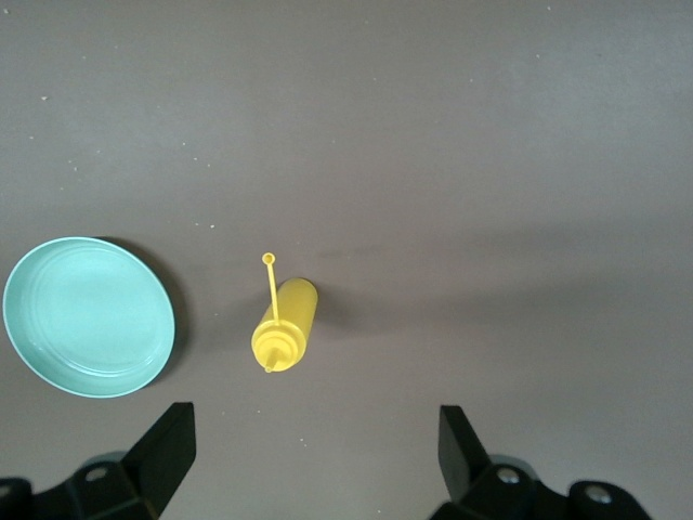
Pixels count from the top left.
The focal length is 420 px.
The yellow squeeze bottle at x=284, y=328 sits 20 centimetres from the gripper's fingertips.
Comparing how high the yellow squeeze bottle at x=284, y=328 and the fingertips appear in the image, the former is higher.
